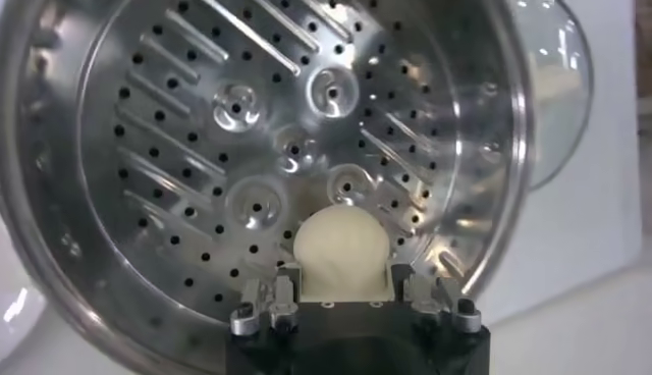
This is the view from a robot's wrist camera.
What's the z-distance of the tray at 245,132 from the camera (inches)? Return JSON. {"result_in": 9.6}
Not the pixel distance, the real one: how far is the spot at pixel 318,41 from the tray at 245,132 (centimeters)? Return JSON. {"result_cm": 8.7}
